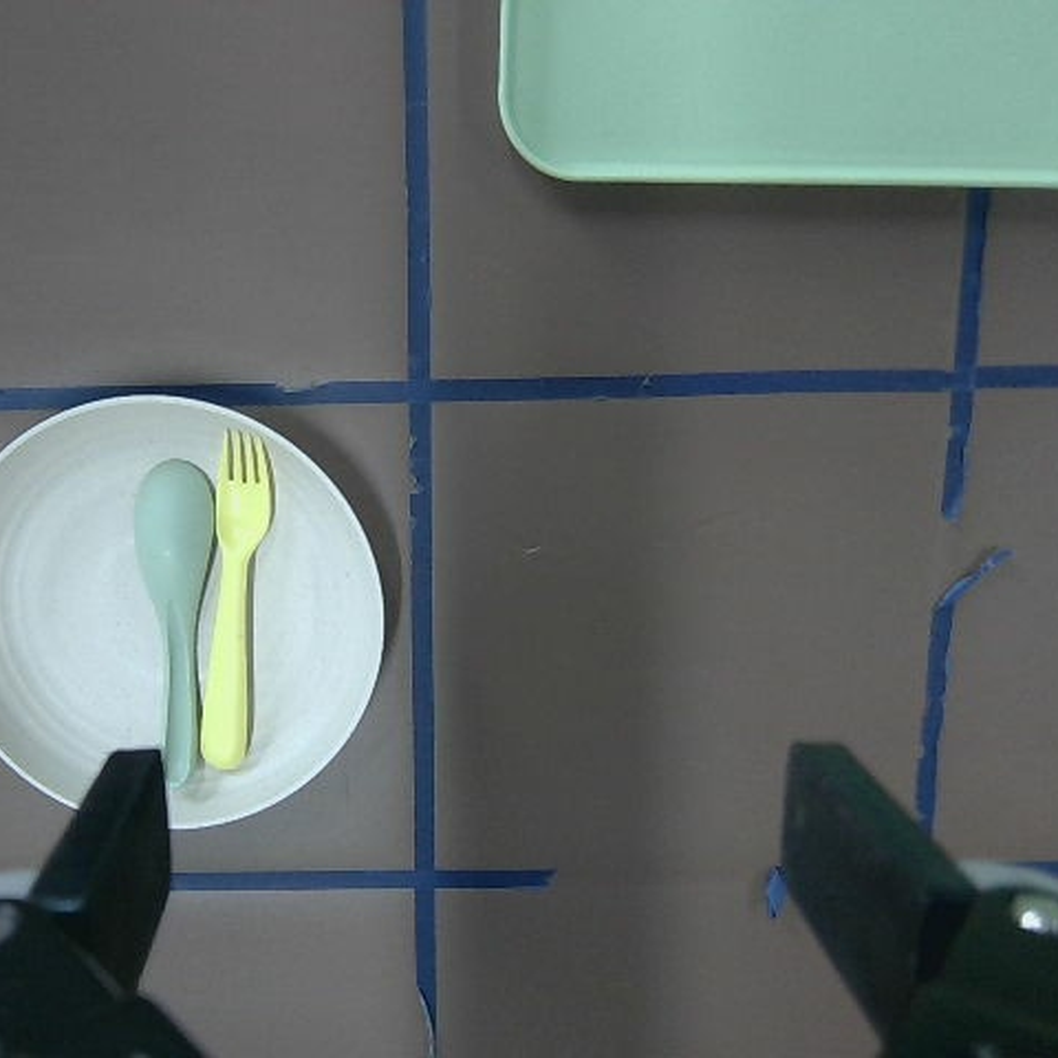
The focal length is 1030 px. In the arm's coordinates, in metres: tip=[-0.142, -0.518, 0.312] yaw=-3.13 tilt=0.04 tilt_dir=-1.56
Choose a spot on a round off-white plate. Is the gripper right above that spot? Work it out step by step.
Round off-white plate: at (51, 640)
Going straight down, the gripper lands at: (441, 497)
Error right in the image ≈ -0.183 m
Error up in the image ≈ -0.064 m
Image right, in the arm's axes = (cos(yaw), sin(yaw)) = (cos(-3.13), sin(-3.13)) = (-1.000, -0.012)
Image up, in the arm's axes = (-sin(yaw), cos(yaw)) = (0.012, -1.000)
Move = error right × image right + error up × image up = -0.183 × (-1.000, -0.012) + (-0.064) × (0.012, -1.000) = (0.182, 0.066) m
New position = tip + move = (-0.142, -0.518) + (0.182, 0.066) = (0.040, -0.452) m
Distance to move = √(0.182² + 0.066²) = 0.194 m
Lined up (within 0.02 m)? 0.194 ≥ 0.02, so no
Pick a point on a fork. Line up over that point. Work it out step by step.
Fork: at (245, 479)
Going straight down, the gripper lands at: (441, 497)
Error right in the image ≈ -0.087 m
Error up in the image ≈ 0.011 m
Image right, in the arm's axes = (cos(yaw), sin(yaw)) = (cos(-3.13), sin(-3.13)) = (-1.000, -0.012)
Image up, in the arm's axes = (-sin(yaw), cos(yaw)) = (0.012, -1.000)
Move = error right × image right + error up × image up = -0.087 × (-1.000, -0.012) + 0.011 × (0.012, -1.000) = (0.087, -0.010) m
New position = tip + move = (-0.142, -0.518) + (0.087, -0.010) = (-0.055, -0.528) m
Distance to move = √(0.087² + (-0.010)²) = 0.088 m
Lined up to begin with (within 0.02 m)? 0.088 ≥ 0.02, so no
